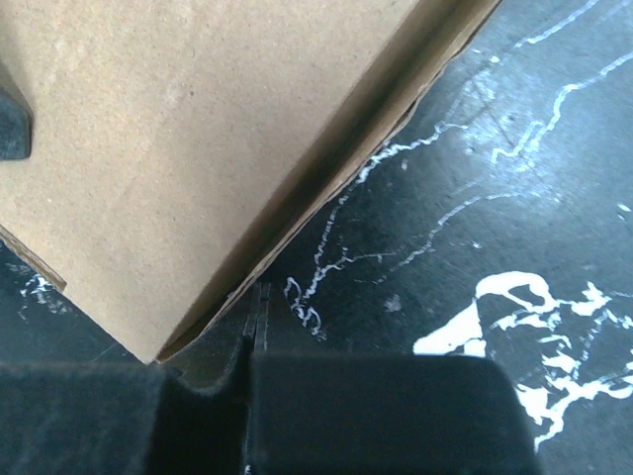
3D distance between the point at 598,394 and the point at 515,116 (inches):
3.6
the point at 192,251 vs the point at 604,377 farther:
point at 604,377
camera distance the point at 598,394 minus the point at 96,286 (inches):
1.4
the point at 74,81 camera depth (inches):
3.6
